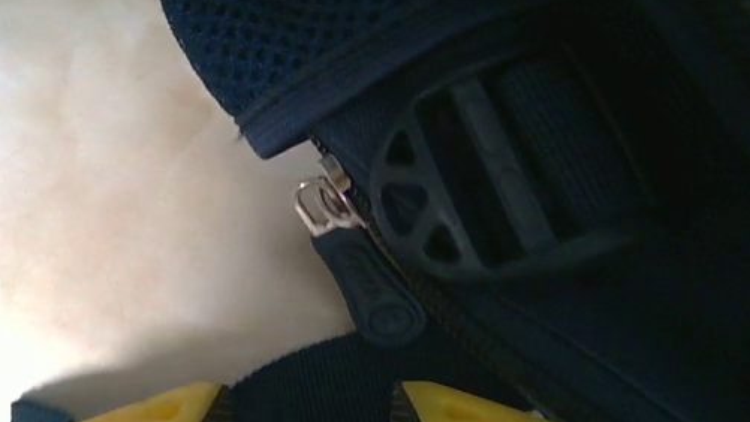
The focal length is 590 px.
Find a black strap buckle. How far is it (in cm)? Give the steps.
Position in the image: (505, 174)
Opposite edges: (380, 231), (614, 123)
Size in the image = √((614 - 380)² + (231 - 123)²) = 258 px
Real size ≈ 3.5 cm
Distance = focal length × real size / size in the image = 590 × 3.5 / 258 = 8.0 cm
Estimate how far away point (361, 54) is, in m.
0.086
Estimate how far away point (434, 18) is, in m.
0.083
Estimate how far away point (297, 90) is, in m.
0.091
